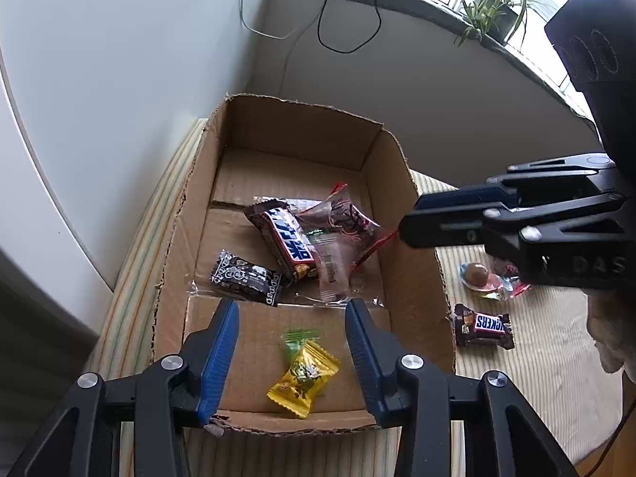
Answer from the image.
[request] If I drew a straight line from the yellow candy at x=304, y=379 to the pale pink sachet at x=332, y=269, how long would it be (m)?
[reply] 0.086 m
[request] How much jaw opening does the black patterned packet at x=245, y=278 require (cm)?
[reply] 2.5 cm
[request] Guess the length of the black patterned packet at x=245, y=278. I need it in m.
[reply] 0.052 m
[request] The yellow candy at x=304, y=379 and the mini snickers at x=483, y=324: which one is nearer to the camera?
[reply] The yellow candy
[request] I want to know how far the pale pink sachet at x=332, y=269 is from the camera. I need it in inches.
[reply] 8.7 in
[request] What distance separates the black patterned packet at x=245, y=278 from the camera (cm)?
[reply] 21.1 cm
